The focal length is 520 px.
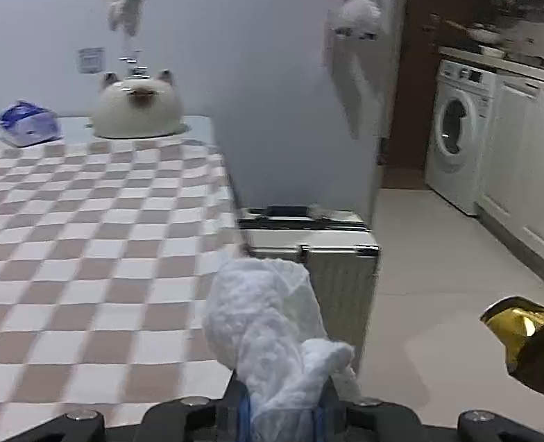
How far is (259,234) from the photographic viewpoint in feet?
3.60

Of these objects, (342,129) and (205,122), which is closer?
(205,122)

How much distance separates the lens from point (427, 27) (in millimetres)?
3193

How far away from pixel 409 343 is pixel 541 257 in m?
0.94

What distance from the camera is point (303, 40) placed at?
111.2 cm

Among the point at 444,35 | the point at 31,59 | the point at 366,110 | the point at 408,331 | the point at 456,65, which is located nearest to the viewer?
the point at 31,59

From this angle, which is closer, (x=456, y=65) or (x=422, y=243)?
(x=422, y=243)

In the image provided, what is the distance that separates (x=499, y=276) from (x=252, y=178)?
1.49m

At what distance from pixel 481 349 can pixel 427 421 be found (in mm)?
462

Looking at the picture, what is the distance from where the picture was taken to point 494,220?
260.0 cm

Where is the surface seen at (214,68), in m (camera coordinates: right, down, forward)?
(-0.127, -0.340, 1.115)

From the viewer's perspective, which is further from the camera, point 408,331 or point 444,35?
point 444,35

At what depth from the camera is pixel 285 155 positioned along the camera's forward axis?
3.973 feet

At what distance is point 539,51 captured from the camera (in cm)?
277.1

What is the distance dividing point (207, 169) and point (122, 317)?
1.242 feet

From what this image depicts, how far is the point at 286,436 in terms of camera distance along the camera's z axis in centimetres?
10.9

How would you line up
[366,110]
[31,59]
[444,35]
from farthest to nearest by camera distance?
[444,35]
[366,110]
[31,59]

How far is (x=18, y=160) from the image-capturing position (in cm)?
77.2

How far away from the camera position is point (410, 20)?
316.2 centimetres

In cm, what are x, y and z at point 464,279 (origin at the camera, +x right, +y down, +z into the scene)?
(83.3, 24.5, 213.0)

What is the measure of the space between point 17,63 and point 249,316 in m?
1.15

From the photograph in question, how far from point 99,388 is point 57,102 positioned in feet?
3.09

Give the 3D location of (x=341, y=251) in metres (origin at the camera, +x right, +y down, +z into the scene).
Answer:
(0.142, 0.063, 1.062)
